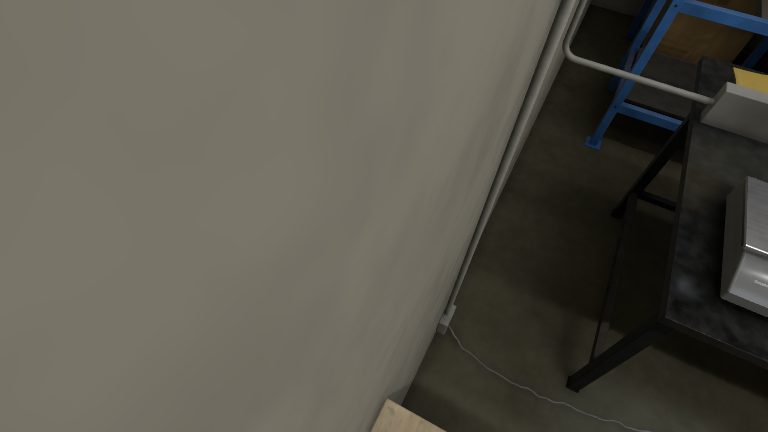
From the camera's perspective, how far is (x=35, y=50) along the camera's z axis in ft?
0.159

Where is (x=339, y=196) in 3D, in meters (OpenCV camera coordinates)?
(-0.016, -0.007, 0.153)

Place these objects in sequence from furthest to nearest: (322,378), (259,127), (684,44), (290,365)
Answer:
1. (684,44)
2. (322,378)
3. (290,365)
4. (259,127)

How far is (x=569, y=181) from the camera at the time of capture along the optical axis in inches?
86.91

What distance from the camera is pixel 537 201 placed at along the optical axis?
212.4cm

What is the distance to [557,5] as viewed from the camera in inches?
25.94

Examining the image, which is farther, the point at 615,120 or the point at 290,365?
the point at 615,120

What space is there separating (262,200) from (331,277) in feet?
0.271

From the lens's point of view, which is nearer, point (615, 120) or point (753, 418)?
point (753, 418)

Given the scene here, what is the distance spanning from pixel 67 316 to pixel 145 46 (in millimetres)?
43

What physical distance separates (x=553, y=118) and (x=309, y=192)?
2.610 meters

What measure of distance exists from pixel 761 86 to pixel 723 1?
1.160 metres

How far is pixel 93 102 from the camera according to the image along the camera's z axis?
0.057 meters

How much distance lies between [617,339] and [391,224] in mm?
1815

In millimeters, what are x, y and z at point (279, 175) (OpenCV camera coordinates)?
(-26, -10, 109)

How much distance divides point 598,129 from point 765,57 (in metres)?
1.253

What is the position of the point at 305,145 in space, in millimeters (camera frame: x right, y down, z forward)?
(-21, -19, 115)

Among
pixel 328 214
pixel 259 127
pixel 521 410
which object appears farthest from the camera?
pixel 521 410

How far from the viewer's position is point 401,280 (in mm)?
363

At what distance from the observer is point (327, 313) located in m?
0.200

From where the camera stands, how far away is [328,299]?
0.630 ft

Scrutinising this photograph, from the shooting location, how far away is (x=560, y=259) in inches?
76.22

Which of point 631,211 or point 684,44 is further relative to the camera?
point 684,44
